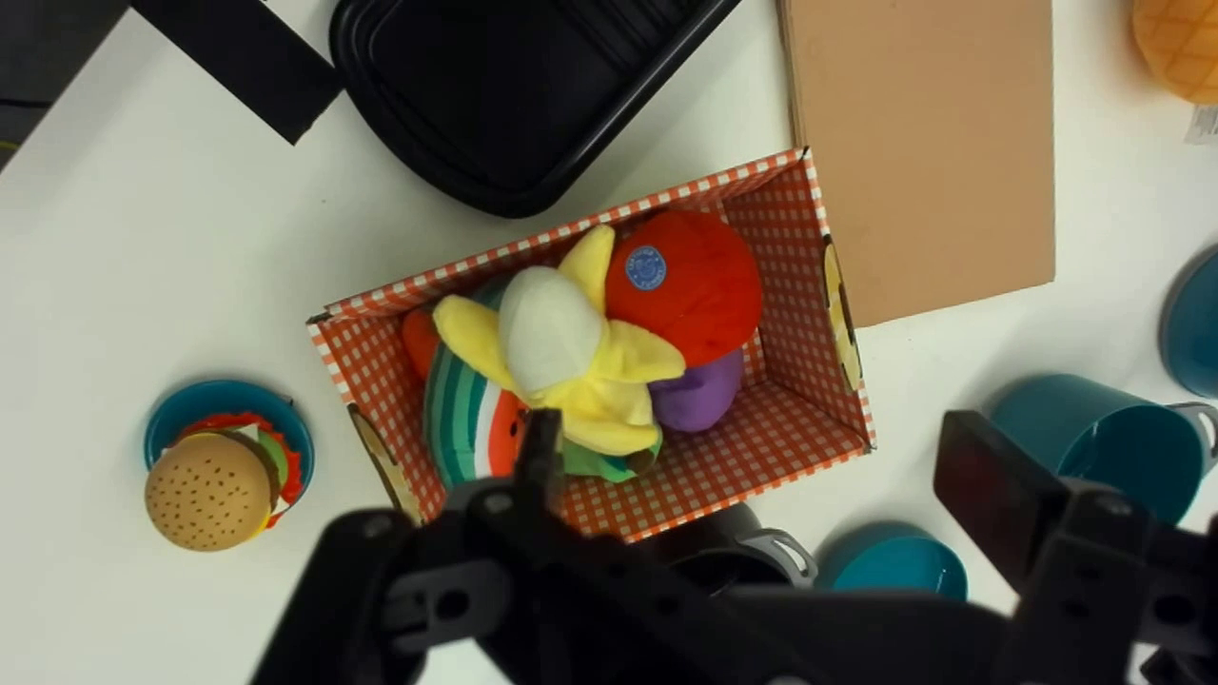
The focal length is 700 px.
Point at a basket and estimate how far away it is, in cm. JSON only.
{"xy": [793, 429], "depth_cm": 42.5}
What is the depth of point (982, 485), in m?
0.140
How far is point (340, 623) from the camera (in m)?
0.088
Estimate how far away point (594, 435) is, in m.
0.328
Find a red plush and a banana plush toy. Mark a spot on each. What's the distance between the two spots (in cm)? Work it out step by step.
Red plush: pixel (682, 283), depth ≈ 32.9 cm
Banana plush toy: pixel (577, 362), depth ≈ 31.7 cm
Offset in the image plane ≈ 6.2 cm
Depth offset = 32.9 - 31.7 = 1.2 cm
Total distance = sqrt(offset in the image plane^2 + depth offset^2) = sqrt(6.2^2 + 1.2^2) = 6.3 cm
